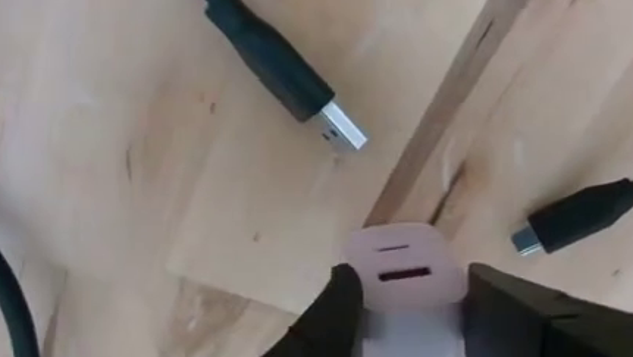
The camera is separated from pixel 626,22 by 11.8cm.
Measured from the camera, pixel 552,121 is 12.6cm away.
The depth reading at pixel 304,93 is 10.8cm.
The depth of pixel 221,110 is 12.2cm.
